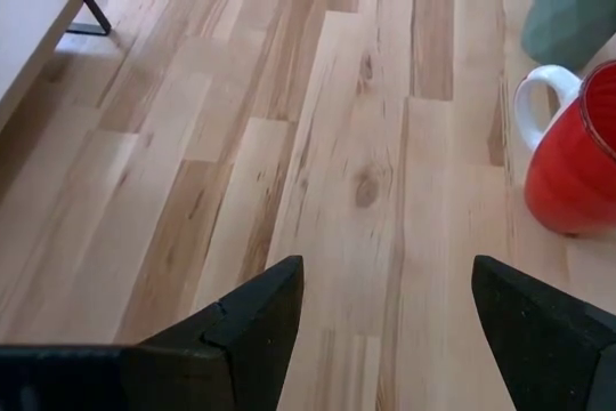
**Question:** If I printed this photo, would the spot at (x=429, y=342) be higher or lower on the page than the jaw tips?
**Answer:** In the photo, the spot at (x=429, y=342) appears lower than the jaw tips.

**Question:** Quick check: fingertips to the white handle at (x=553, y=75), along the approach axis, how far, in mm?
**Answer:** The white handle at (x=553, y=75) is 152 millimetres ahead.

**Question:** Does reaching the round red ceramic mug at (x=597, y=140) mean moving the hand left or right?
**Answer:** That's right.

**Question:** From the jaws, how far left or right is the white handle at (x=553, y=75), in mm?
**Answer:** For the white handle at (x=553, y=75): 113 millimetres right.

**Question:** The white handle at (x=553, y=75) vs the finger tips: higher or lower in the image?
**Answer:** The white handle at (x=553, y=75) is higher in the image.

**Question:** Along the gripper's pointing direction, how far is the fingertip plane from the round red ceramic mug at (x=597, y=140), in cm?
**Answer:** The round red ceramic mug at (x=597, y=140): 9.7 centimetres.

